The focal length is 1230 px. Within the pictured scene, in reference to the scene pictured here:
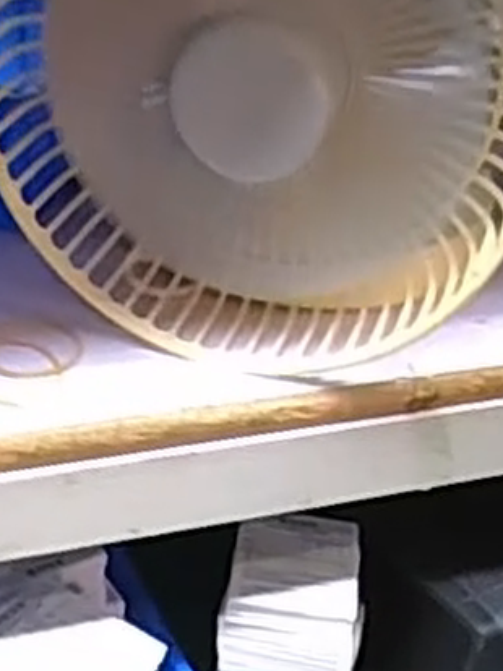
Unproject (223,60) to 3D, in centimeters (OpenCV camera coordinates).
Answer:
(-0.9, -8.7, 41.6)

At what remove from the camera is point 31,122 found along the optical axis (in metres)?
0.46

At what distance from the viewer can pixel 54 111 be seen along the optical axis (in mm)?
464

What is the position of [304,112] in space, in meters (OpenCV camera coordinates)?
(0.017, -0.071, 0.417)

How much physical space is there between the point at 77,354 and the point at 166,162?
0.08 metres

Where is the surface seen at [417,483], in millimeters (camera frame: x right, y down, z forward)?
(67, 60, 497)

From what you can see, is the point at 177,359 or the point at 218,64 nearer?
the point at 218,64

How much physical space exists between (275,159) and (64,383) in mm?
108

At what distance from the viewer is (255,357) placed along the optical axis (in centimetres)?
47.3

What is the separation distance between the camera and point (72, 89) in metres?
0.46

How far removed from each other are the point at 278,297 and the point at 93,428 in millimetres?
102

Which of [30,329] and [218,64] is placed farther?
[30,329]

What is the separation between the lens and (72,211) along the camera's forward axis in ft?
1.57

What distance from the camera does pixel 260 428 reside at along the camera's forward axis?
0.46m

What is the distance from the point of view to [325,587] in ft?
1.75

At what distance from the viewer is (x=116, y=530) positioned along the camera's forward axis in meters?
0.46

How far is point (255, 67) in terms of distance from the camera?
414 mm

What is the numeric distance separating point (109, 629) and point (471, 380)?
177mm

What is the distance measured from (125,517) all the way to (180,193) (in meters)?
0.13

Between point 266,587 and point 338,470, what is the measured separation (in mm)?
84
